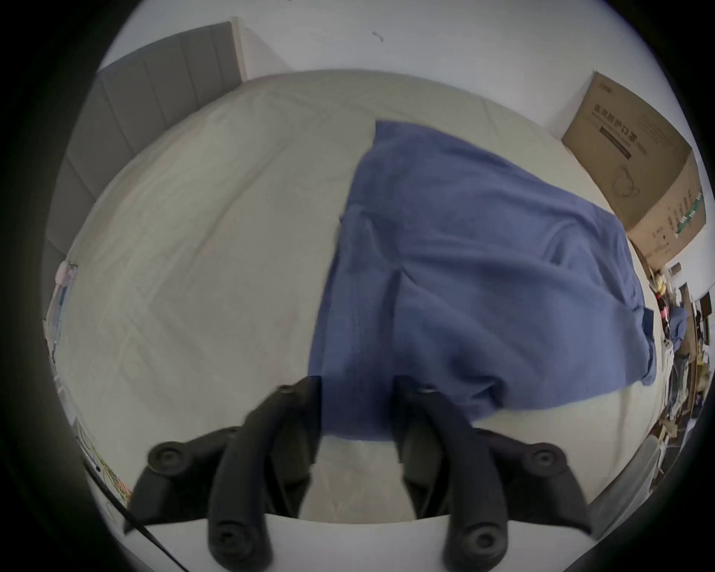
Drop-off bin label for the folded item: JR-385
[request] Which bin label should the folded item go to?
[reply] The folded item should go to the bin labelled JR-385.
[request] What's the distance from my viewpoint to the spot at pixel [190, 271] (inches)? Number only.
[reply] 5.6
[request] The spot at pixel [504, 306] is how far from the camera (inches)? Number only.
[reply] 6.6
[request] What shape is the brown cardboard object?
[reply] A rectangular box
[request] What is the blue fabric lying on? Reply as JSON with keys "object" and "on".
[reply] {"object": "blue fabric", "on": "beige covered surface"}
[request] Which one is more distant from the lens: the shirt located at [464, 270] or the spot at pixel [299, 259]?
[reply] shirt located at [464, 270]
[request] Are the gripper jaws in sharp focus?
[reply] No, the gripper jaws look blurry.
